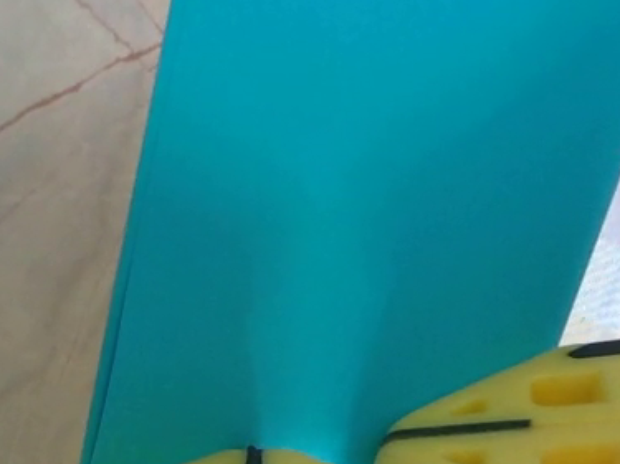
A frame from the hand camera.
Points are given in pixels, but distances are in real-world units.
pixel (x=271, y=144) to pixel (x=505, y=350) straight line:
6 centimeters.
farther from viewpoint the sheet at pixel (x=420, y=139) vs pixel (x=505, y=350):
Pixel (x=505, y=350).
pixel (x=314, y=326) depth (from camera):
9 centimeters.
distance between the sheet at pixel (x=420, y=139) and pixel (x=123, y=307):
5 centimeters.
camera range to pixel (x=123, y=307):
7 centimeters.
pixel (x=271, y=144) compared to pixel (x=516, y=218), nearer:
Pixel (x=271, y=144).
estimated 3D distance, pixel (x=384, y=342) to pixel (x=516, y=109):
4 centimeters.
